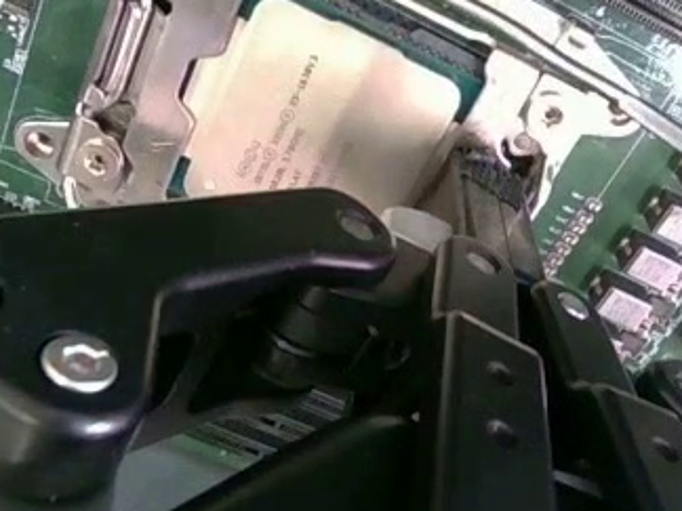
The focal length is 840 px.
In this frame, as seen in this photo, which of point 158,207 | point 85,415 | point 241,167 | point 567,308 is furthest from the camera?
point 241,167

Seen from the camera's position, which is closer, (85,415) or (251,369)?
(85,415)

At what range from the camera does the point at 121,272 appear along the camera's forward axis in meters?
0.09

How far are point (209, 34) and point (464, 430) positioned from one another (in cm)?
8.8

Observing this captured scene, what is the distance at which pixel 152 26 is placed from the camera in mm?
144

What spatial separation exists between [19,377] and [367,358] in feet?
0.18

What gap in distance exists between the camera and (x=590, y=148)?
15.2 centimetres

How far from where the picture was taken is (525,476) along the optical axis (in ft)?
0.26

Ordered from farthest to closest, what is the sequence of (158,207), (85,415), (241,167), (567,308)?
1. (241,167)
2. (567,308)
3. (158,207)
4. (85,415)

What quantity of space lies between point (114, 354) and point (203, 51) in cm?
7.9

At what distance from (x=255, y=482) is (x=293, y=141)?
3.29 inches

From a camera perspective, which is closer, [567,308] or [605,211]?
[567,308]

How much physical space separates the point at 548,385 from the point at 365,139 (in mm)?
58

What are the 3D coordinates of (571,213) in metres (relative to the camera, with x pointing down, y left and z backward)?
(-0.008, -0.045, -0.159)

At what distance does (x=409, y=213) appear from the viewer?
5.44 inches

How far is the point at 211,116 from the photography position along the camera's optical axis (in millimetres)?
150

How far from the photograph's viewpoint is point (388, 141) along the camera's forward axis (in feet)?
0.48

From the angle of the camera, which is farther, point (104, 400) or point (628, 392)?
point (628, 392)

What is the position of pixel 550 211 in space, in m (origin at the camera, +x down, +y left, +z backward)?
(-0.009, -0.041, -0.160)

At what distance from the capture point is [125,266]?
0.09 meters

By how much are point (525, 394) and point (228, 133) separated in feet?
0.26

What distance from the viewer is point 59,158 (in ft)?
0.53

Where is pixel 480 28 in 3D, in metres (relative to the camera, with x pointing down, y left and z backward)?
(-0.039, -0.024, -0.141)
